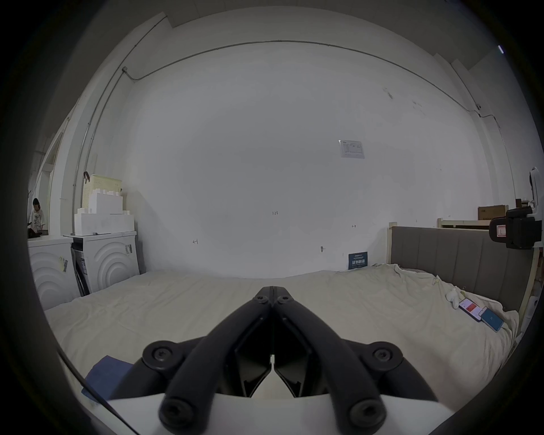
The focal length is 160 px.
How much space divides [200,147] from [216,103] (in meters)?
0.478

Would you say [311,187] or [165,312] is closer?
[165,312]

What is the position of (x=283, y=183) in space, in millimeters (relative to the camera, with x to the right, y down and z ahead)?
(79, -254, 1165)

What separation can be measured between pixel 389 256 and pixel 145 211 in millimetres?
2171

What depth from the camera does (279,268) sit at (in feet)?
3.771

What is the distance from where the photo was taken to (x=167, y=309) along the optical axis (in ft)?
1.836

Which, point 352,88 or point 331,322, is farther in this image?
point 352,88

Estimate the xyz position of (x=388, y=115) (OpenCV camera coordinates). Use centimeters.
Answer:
(119.6, -105.6, 114.2)

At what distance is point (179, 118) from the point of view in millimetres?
1198

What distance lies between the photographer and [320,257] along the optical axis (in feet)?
3.762

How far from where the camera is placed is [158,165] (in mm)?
1196

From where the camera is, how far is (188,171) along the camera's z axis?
118.6 cm

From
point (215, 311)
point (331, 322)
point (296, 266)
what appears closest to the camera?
point (331, 322)

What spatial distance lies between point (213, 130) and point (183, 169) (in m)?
0.420

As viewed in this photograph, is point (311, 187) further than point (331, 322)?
Yes

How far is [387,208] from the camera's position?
113.9cm

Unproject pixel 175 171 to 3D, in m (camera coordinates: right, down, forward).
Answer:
(-0.840, -0.406, 1.189)

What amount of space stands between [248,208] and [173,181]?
715 mm

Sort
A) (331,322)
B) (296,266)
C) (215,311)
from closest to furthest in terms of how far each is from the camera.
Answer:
(331,322)
(215,311)
(296,266)

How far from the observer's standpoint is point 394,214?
1.134m

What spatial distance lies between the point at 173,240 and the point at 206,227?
1.119 ft

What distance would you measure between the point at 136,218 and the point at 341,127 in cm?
207.3

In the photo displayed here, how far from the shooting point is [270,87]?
3.880ft
